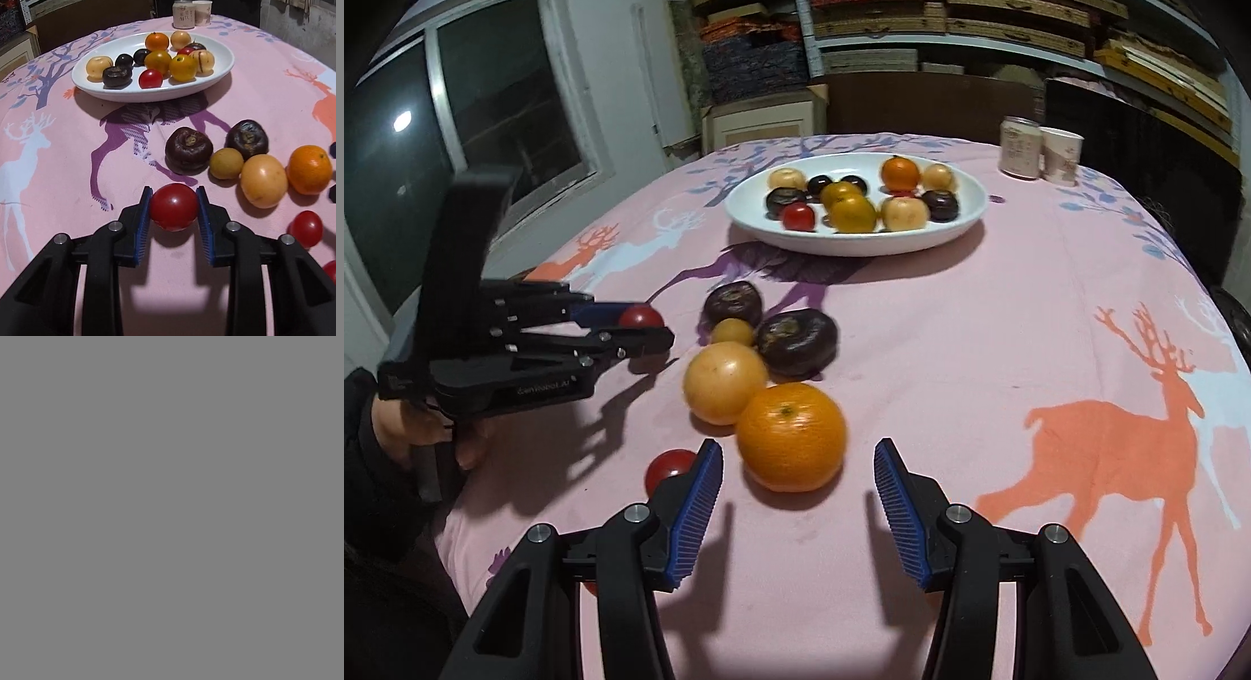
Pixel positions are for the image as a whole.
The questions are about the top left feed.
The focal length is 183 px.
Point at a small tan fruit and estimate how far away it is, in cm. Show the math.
Position in the image: (225, 163)
Endpoints: (226, 148), (226, 179)
Apparent size = 179 - 148 = 31 px
True size ~ 2.6 cm
Depth = focal length * true size / apparent size = 183 * 2.6 / 31 = 15.3 cm
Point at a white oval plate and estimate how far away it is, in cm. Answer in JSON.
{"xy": [215, 43], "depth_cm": 29.3}
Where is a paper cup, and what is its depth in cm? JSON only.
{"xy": [203, 12], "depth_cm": 44.6}
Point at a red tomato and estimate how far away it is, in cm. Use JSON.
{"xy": [174, 207], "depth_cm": 10.0}
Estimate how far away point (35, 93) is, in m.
0.275
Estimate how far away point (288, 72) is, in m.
0.282
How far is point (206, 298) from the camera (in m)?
0.093
